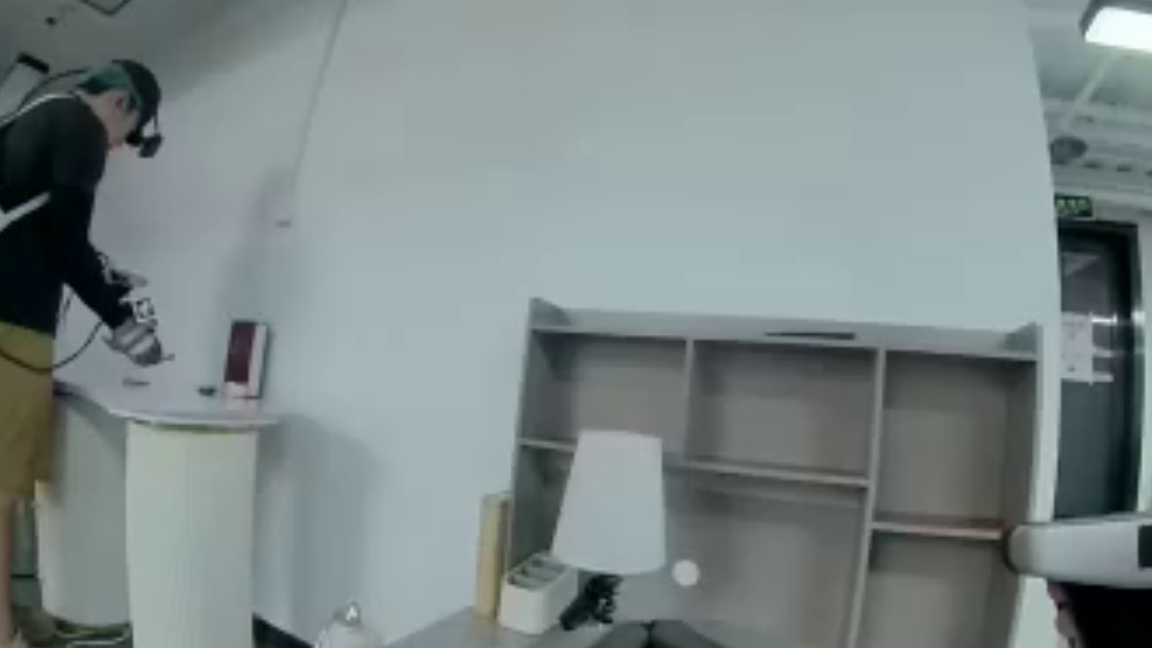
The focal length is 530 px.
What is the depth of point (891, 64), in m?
0.963
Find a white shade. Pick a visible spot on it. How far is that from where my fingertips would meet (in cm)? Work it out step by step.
Where the fingertips would meet: pixel (667, 614), depth ≈ 11.0 cm
White shade: pixel (614, 495), depth ≈ 68.4 cm
Forward = object depth - fingertip depth = 68.4 - 11.0 = 57.4 cm
Right of the fingertips ≈ -3.0 cm
Down from the fingertips ≈ 11.0 cm
Straight-line distance = √(forward² + right² + down²) = √(57.4² + (-3.0)² + 11.0²) = 58.5 cm
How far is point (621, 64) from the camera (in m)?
1.156
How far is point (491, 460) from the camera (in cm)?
113.9
